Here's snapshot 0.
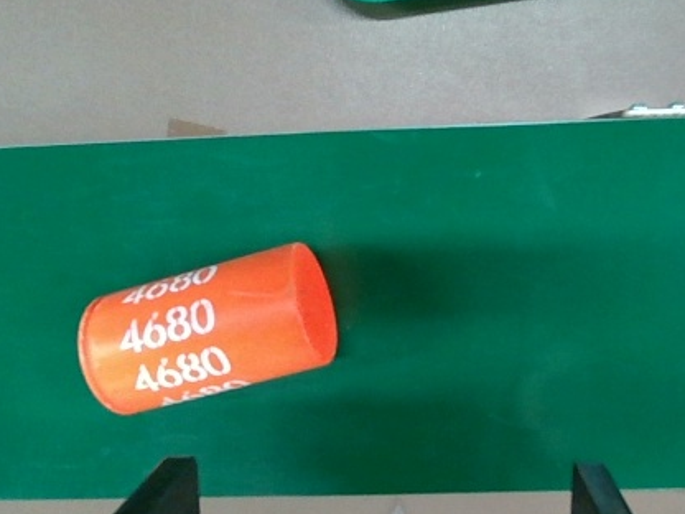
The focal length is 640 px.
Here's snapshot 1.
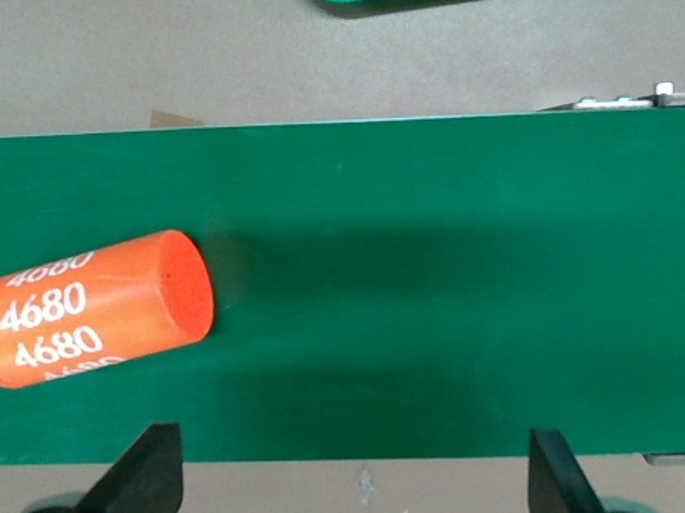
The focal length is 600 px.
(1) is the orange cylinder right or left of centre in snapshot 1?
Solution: left
